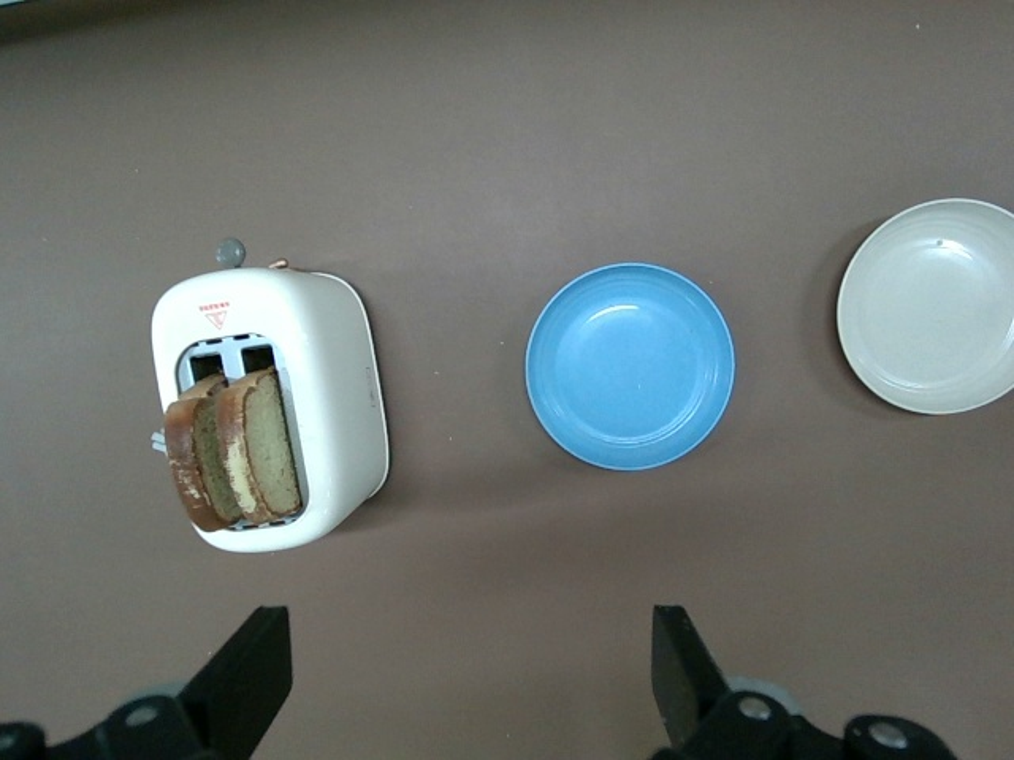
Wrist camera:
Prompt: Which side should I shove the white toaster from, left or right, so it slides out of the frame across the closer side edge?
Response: right

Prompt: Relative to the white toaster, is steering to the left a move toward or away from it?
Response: toward

